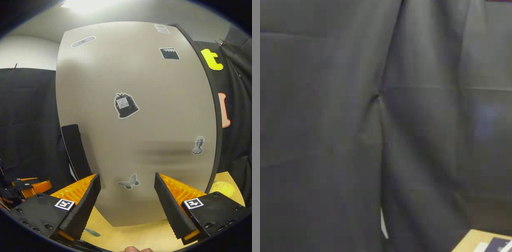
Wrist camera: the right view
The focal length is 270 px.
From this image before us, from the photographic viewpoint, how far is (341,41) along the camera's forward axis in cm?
86.3

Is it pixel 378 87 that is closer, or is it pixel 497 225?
pixel 497 225

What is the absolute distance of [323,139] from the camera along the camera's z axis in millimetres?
845

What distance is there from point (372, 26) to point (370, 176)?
581 millimetres

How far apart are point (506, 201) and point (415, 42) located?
704mm

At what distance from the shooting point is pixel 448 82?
86.6cm

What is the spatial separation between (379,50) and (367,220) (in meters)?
0.667

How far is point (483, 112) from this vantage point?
0.796 metres

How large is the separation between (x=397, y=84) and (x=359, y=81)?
5.60 inches

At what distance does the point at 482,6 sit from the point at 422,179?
716 mm

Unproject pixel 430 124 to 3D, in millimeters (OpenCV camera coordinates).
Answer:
(152, -4, 894)

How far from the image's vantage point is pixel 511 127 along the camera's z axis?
740 millimetres

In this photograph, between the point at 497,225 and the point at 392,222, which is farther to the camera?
the point at 392,222

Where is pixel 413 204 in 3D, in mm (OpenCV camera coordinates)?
(86, 313, 940)

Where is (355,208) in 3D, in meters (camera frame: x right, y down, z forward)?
(-0.130, 0.303, 0.905)

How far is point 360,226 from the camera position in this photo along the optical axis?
91.1 centimetres

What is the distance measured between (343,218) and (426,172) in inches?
13.77

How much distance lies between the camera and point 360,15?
89.1 centimetres

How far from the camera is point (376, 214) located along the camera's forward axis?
95.4 cm

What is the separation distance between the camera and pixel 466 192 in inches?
33.34
